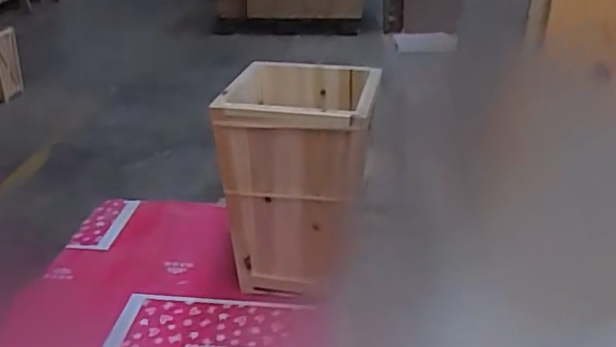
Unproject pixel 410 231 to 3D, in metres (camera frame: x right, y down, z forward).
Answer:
(0.169, 0.096, 0.950)

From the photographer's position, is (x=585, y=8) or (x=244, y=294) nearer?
(x=585, y=8)

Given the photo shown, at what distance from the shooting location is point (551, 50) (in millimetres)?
526

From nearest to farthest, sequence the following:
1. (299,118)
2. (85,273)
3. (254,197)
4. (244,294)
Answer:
(299,118) < (254,197) < (244,294) < (85,273)

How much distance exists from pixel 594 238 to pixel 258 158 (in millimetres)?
495

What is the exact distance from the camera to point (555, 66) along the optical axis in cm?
53.9

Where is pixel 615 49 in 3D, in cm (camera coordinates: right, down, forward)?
(26.9, -10.8, 50.9)

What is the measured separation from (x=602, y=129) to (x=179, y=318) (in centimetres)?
74.9

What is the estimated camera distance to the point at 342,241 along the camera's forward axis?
3.231 ft

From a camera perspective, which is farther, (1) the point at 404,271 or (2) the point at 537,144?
(1) the point at 404,271

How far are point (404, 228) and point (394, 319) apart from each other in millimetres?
148

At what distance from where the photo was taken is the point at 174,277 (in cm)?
113.0

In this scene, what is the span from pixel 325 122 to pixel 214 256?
444mm

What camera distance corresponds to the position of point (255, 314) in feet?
3.373

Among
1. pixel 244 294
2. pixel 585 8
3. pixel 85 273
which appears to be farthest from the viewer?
pixel 85 273

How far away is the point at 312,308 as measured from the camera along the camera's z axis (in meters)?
1.024

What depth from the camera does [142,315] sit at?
104.5cm

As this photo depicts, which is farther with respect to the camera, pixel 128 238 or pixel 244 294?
pixel 128 238

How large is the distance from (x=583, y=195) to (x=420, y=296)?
1.276 ft

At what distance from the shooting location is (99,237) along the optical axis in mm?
1231

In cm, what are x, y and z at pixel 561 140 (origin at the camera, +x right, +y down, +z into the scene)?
(25.6, -3.4, 58.8)

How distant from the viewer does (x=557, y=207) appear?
2.072 feet

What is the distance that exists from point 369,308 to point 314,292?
0.104 m
